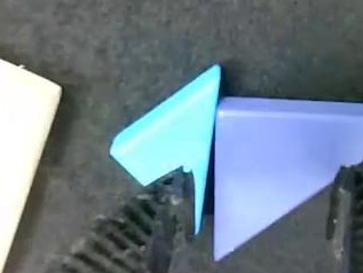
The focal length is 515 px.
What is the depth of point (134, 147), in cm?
13.0
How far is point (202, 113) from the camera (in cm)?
12.4
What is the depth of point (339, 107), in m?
0.126
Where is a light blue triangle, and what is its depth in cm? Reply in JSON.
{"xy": [167, 140], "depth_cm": 12.8}
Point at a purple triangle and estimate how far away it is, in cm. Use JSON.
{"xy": [285, 150], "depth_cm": 12.8}
